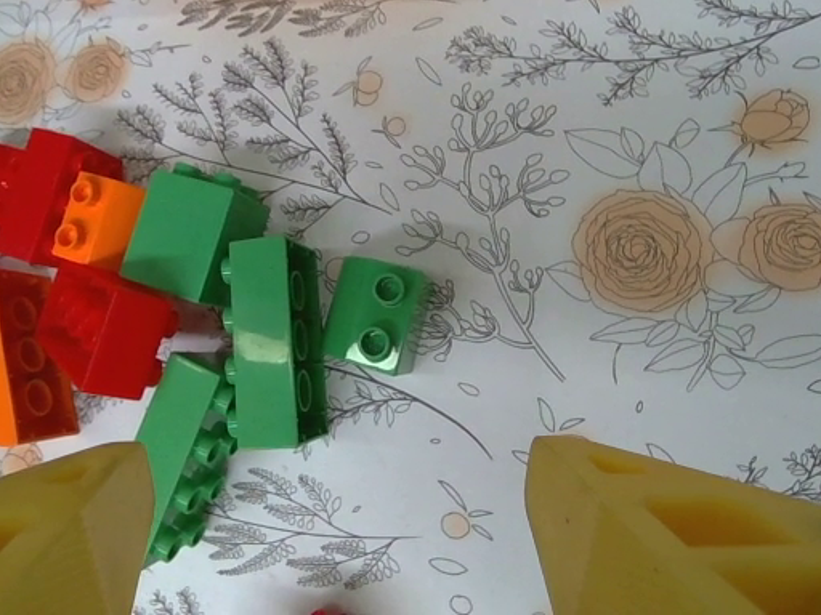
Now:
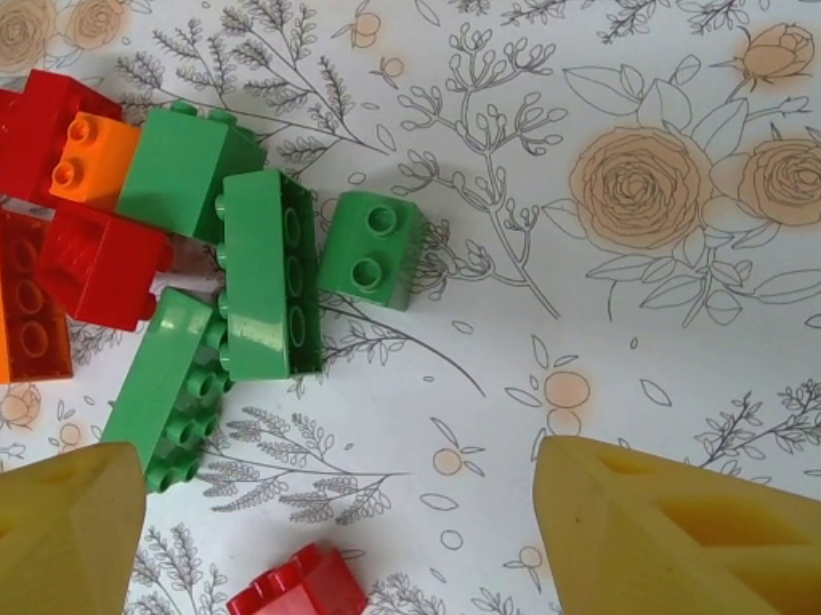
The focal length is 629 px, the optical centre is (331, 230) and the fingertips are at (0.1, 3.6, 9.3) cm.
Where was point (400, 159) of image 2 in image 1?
[403, 219]
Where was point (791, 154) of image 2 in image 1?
[790, 219]
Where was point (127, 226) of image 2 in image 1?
[134, 294]
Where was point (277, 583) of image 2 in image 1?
out of view
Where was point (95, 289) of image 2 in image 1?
[102, 358]
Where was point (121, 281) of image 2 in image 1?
[127, 348]
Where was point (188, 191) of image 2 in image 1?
[193, 254]
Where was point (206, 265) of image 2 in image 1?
[209, 323]
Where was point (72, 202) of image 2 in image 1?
[75, 263]
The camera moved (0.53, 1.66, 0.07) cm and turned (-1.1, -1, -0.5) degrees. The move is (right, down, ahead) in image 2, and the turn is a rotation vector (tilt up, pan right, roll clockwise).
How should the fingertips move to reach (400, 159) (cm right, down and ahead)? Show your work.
In image 1: (403, 219)
Lens distortion: small
With the camera's turn undone = (403, 219) rotated by (1.1, 1, 0.5) degrees = (414, 208)
Shift in y = 208 - 159 = 49 px
Pixels from centre = 208 - 230 = -22 px
Depth = (focal length × move down - pixels from centre × move ahead) / shift = (629 × 1.66 - (-22) × 0.07) / 49 = (1044.14 - (-1.54)) / 49 = 1045.68 / 49 = 21.3 cm
Right of the camera = (x - centre x) × depth / focal length = (400 - 331) × 21.3 / 629 = 2.3 cm
Down from the camera = (y - centre y) × depth / focal length = (159 - 230) × 21.3 / 629 = -2.4 cm
From the fingertips = (right, down, depth) - fingertips = (2.3, -2.4, 21.3) - (0.1, 3.6, 9.3) = (2.2, -6.0, 12.0) cm
Between the fingers? no
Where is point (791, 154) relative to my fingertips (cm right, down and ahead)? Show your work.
In image 1: (790, 219)
Lens distortion: small
With the camera's turn undone = (790, 219) rotated by (1.1, 1, 0.5) degrees = (807, 211)
Shift in y = 211 - 154 = 57 px
Pixels from centre = 211 - 230 = -19 px
Depth = (focal length × move down - pixels from centre × move ahead) / shift = (629 × 1.66 - (-19) × 0.07) / 57 = (1044.14 - (-1.33)) / 57 = 1045.47 / 57 = 18.3 cm
Right of the camera ≈ 13.6 cm
Down from the camera ≈ -2.2 cm
From the fingertips = (right, down, depth) - fingertips = (13.6, -2.2, 18.3) - (0.1, 3.6, 9.3) = (13.5, -5.8, 9.0) cm
Between the fingers? no
